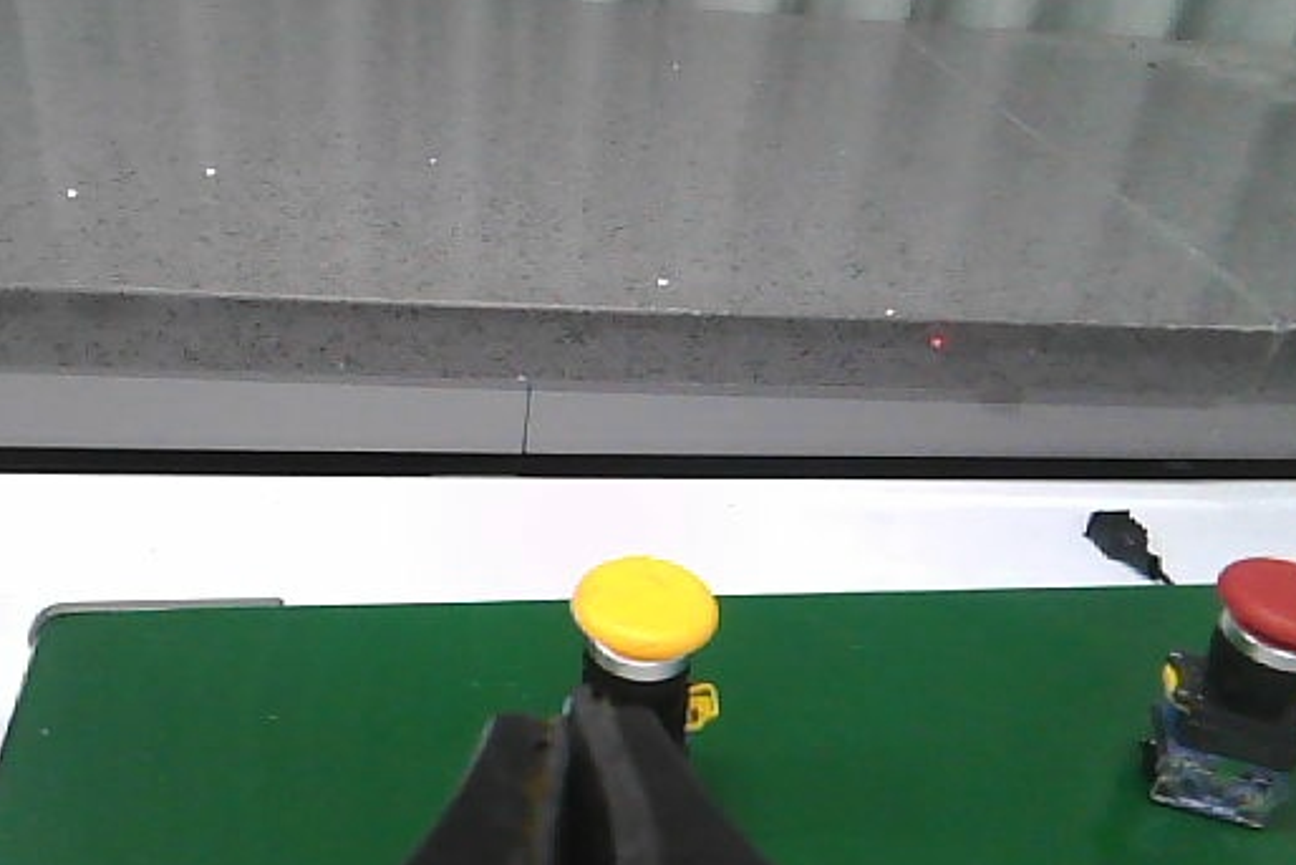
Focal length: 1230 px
Measured across, the yellow button @ <644, 609> comes to 37 mm.
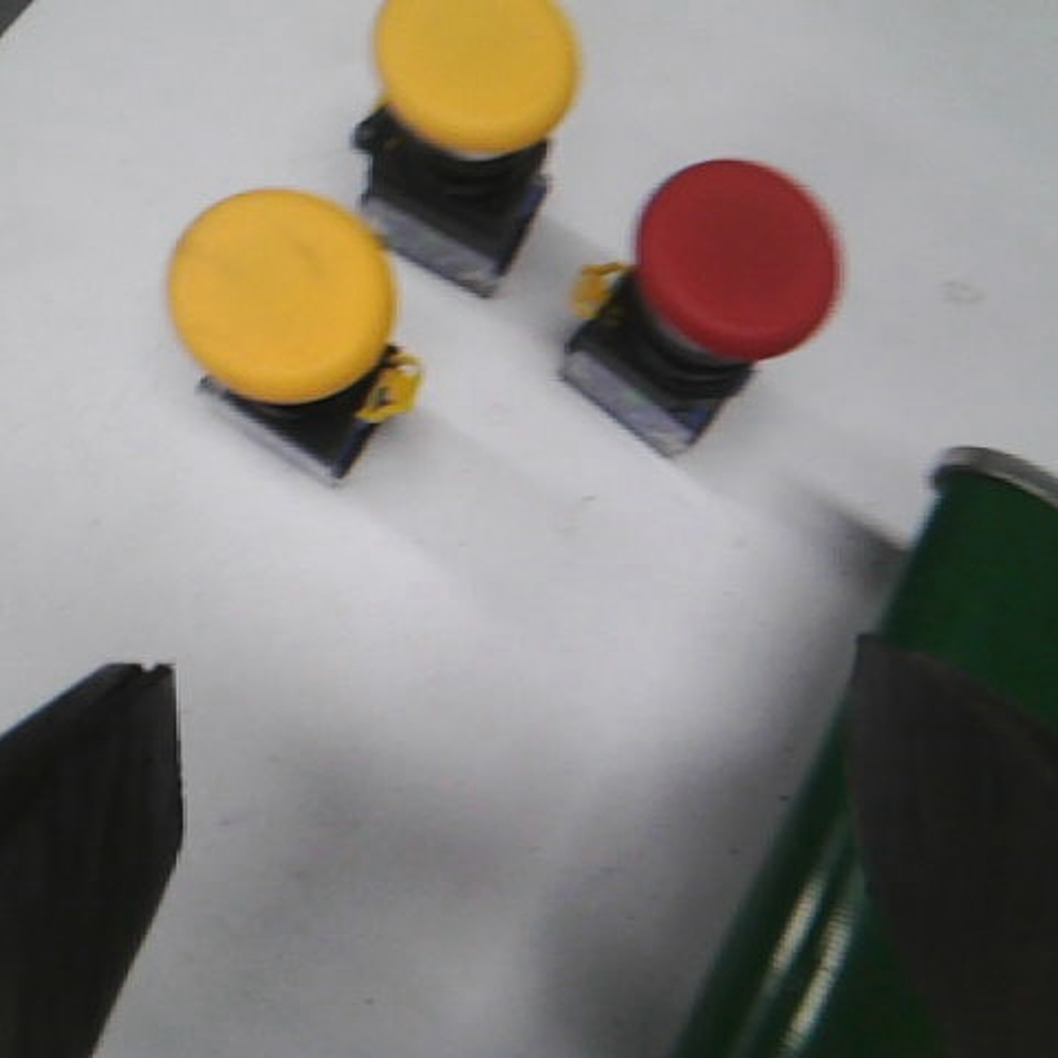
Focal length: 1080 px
Measured across, the red button @ <739, 263> comes to 38 mm.
